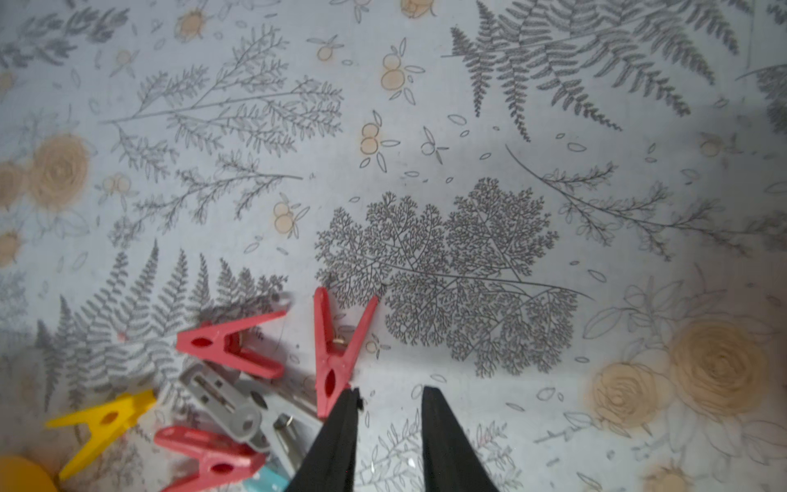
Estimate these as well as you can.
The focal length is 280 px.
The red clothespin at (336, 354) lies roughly 0.04 m from the fingertips.
